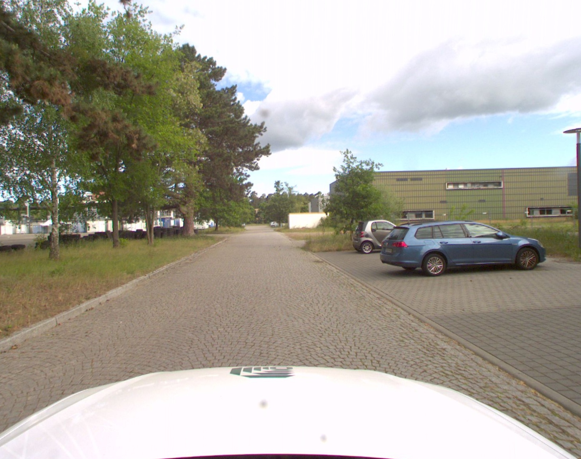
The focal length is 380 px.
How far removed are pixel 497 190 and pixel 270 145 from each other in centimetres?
5781

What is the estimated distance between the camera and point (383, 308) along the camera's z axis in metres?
7.26

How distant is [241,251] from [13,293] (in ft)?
46.3

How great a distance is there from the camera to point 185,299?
7773 mm

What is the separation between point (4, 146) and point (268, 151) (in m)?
22.0

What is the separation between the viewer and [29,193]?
13.5m

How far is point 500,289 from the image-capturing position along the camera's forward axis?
862 centimetres

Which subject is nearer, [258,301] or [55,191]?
[258,301]

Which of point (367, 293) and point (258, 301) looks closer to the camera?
point (258, 301)

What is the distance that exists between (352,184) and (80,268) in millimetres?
15458

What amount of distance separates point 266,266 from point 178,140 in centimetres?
729

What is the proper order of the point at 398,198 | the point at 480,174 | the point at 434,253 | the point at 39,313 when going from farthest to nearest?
1. the point at 480,174
2. the point at 398,198
3. the point at 434,253
4. the point at 39,313

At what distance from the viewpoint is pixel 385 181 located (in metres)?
74.8

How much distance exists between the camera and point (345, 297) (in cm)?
810

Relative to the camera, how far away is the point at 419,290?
29.1 feet

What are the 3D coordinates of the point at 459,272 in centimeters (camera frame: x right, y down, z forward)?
(472, 120, 1139)

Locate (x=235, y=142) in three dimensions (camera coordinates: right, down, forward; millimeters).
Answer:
(-3782, -5733, 25365)

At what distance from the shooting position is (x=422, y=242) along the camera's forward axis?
1092 cm

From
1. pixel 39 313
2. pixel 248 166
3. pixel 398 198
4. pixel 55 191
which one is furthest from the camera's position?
pixel 398 198

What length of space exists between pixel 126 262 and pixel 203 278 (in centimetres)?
270

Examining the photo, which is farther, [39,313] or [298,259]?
[298,259]

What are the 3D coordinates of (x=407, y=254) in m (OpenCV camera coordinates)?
(3.07, 0.64, 10.59)

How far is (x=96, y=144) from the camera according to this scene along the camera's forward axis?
30.1ft
